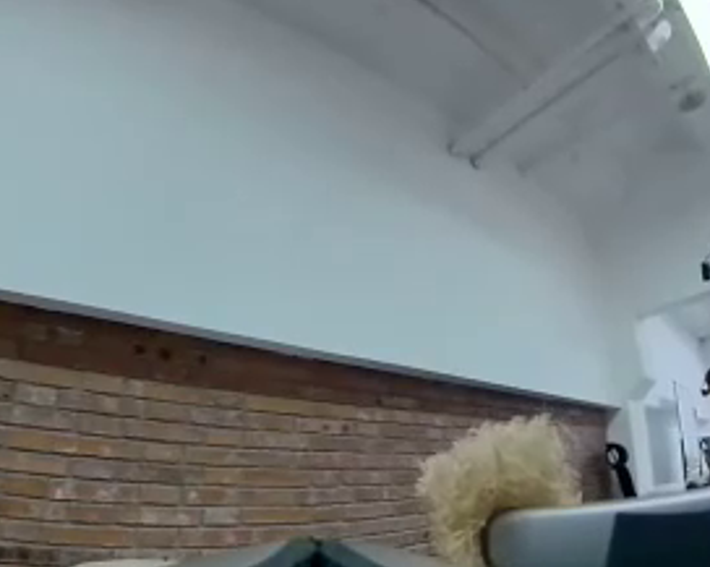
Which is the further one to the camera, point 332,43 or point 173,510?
point 332,43

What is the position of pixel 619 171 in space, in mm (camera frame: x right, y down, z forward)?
(2279, -1017, 3137)

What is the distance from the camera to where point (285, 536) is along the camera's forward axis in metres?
1.082

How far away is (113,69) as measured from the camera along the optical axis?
1233 mm

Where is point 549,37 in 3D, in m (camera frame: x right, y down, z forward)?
(1.231, -1.566, 2.256)

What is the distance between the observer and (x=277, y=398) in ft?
4.155

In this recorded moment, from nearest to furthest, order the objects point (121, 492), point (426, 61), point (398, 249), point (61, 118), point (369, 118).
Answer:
point (121, 492) → point (61, 118) → point (398, 249) → point (369, 118) → point (426, 61)

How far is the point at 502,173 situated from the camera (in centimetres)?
276.5

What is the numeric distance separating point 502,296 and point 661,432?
2.595 metres

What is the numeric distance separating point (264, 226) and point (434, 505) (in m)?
1.297

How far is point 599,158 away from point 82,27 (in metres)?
3.484

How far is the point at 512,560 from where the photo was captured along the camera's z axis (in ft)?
0.345

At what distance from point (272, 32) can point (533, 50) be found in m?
1.623

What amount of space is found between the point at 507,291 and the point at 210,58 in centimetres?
187.0

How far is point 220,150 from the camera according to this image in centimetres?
137.0

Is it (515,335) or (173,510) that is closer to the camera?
(173,510)

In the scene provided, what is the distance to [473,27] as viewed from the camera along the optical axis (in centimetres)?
217.6

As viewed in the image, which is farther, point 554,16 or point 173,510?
point 554,16

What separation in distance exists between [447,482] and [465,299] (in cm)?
183.6

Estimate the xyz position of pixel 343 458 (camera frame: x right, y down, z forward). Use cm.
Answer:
(-3.5, 62.4, 132.0)

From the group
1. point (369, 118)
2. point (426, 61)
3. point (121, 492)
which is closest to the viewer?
point (121, 492)

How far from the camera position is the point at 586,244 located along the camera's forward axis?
3.397m

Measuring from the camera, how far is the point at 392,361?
1.450 m
